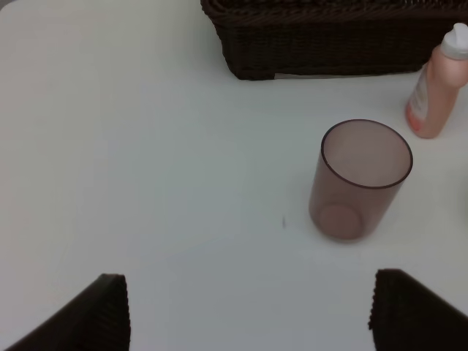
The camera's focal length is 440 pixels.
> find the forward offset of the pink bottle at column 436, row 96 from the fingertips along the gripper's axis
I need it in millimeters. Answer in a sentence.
The approach depth from the fingertips to the pink bottle at column 436, row 96 is about 328mm.
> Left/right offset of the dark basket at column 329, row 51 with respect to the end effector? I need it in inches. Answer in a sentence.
Laterally, the dark basket at column 329, row 51 lies away from the gripper tips by 3.9in to the right.
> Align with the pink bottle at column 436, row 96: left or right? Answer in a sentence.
With respect to the fingers, the pink bottle at column 436, row 96 is located on the right.
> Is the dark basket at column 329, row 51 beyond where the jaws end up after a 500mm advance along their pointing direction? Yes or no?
no
